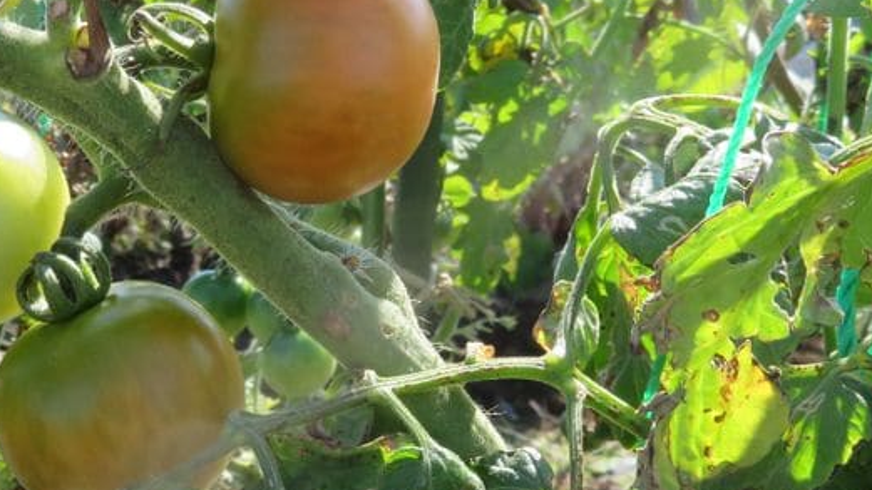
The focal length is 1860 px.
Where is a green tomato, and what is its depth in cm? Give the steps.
Pixel: (116, 398)
Opposite edges: (4, 457), (226, 340)
Apparent span = sqrt((226 - 4)^2 + (457 - 340)^2) = 251 px
Physical span: about 5.7 cm
Distance from the camera = focal length * physical span / apparent span = 1860 * 5.7 / 251 = 42.2 cm
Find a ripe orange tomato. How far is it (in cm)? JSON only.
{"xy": [320, 66], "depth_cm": 40.5}
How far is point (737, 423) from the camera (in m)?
0.391
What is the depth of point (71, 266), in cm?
42.6
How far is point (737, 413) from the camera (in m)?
0.391
